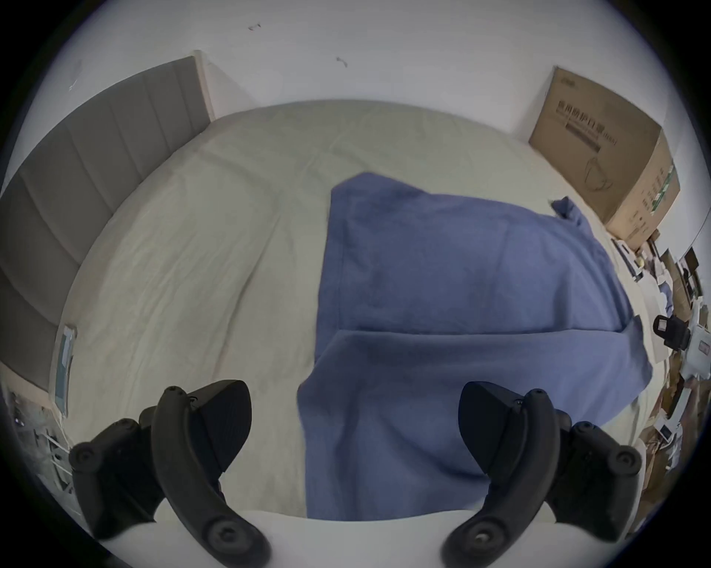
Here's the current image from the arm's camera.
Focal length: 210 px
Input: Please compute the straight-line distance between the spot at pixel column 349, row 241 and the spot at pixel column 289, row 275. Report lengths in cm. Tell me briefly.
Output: Best guess: 6.8 cm.
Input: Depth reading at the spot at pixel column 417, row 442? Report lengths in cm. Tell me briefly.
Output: Close to 11.7 cm.
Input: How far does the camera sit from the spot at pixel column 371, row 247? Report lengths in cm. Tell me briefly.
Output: 20.5 cm from the camera.
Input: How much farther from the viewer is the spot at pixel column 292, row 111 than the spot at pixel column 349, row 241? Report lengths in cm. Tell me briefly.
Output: The gap is 29.3 cm.
